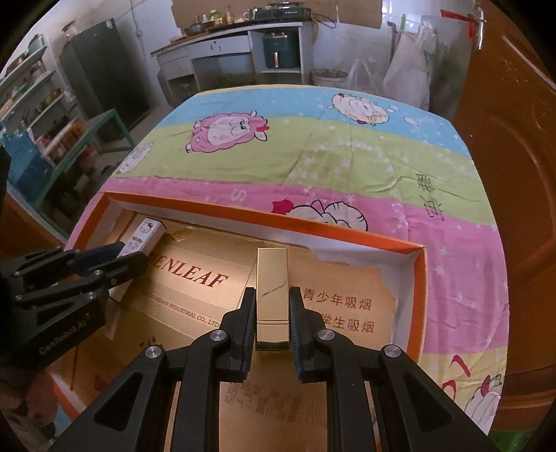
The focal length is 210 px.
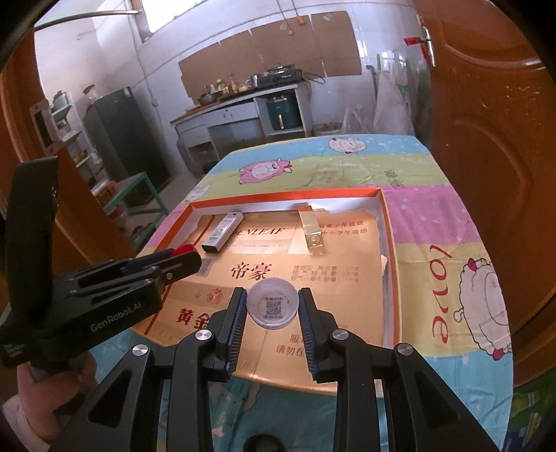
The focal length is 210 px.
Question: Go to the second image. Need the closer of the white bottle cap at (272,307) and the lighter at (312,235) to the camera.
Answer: the white bottle cap

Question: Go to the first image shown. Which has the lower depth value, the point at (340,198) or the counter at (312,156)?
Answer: the point at (340,198)

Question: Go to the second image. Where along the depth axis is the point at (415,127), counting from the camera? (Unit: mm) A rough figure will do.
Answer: 1055 millimeters

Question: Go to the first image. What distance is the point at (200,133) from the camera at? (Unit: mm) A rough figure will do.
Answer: 268 millimeters

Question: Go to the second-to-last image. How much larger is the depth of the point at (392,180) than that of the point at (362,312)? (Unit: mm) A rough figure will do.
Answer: 63 millimeters

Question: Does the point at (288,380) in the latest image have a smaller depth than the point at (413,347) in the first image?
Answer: no

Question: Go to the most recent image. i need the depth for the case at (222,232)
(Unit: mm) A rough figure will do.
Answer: 287 millimeters

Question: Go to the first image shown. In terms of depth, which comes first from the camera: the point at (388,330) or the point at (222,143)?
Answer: the point at (388,330)

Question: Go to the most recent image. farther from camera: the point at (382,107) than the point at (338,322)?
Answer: yes

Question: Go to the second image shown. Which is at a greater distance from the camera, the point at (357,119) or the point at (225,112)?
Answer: the point at (225,112)

